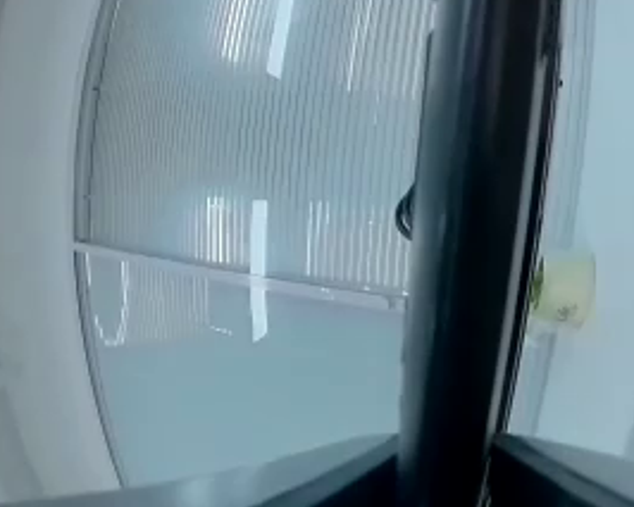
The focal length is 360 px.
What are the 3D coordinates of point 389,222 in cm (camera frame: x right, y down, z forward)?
(14.6, -6.5, 73.6)

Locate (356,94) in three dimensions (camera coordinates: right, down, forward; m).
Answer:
(0.068, -0.337, 0.739)

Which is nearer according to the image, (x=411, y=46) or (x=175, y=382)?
(x=411, y=46)

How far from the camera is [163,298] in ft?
3.601

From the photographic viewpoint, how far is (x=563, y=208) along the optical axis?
1.814ft

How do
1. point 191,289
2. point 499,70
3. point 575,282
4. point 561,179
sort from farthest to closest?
point 191,289, point 561,179, point 575,282, point 499,70

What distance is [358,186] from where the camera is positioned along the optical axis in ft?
2.492

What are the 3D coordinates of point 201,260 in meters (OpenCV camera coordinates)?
(-0.307, 0.018, 1.000)

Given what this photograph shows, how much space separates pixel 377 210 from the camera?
74.5 cm

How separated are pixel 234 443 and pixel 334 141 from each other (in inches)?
35.23

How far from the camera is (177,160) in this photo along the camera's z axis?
1008mm

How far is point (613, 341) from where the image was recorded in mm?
289

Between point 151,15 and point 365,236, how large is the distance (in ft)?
3.213

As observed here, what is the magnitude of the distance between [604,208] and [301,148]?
62.8cm

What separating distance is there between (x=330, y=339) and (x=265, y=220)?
1.031ft

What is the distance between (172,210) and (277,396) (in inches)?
22.38

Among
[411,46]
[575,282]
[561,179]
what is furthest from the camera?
[411,46]

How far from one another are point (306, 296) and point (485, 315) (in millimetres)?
797

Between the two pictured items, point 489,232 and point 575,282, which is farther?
point 575,282

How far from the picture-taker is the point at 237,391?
100.5 centimetres

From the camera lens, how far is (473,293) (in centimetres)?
5.9

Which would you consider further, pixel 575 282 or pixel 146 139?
pixel 146 139

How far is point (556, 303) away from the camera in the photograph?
1.353 feet
